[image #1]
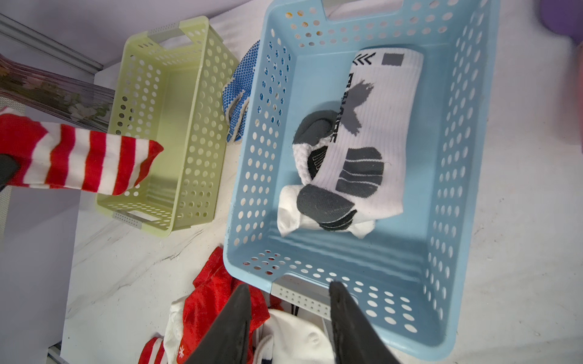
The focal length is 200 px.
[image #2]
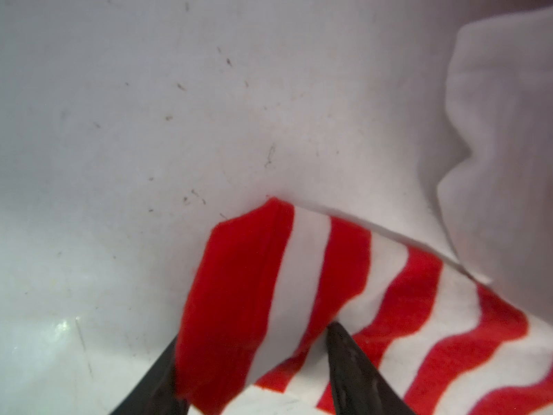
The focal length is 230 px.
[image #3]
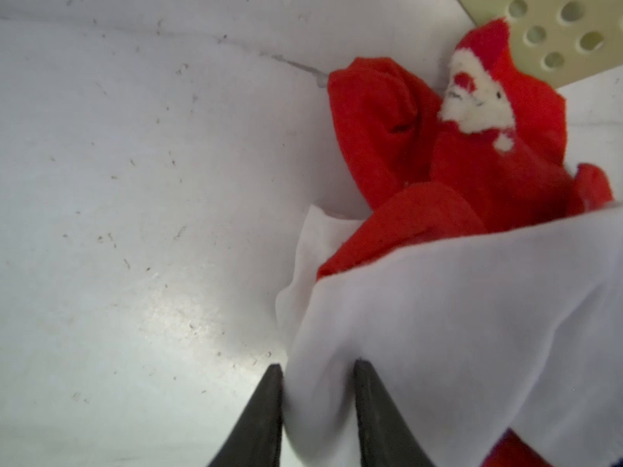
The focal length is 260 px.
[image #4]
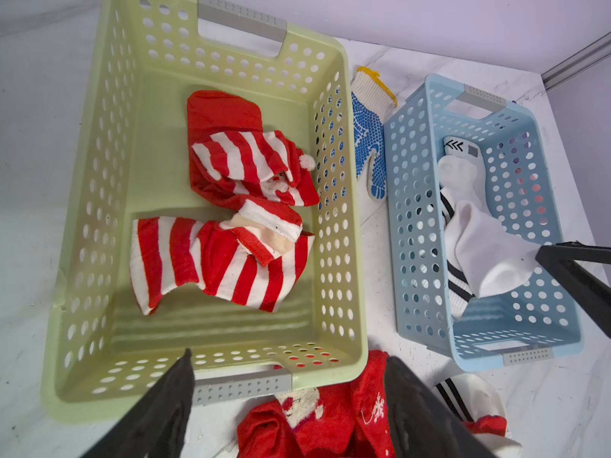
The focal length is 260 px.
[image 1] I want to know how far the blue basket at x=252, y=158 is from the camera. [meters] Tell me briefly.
Depth: 0.246 meters.
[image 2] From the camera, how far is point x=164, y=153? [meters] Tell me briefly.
About 0.075 meters.
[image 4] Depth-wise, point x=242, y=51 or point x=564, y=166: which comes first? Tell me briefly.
Point x=242, y=51, I think.
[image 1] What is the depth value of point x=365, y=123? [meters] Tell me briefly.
0.235 meters.
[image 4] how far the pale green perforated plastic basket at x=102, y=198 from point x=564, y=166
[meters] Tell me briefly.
Approximately 0.783 meters.
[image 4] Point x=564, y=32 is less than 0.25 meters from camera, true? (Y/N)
N
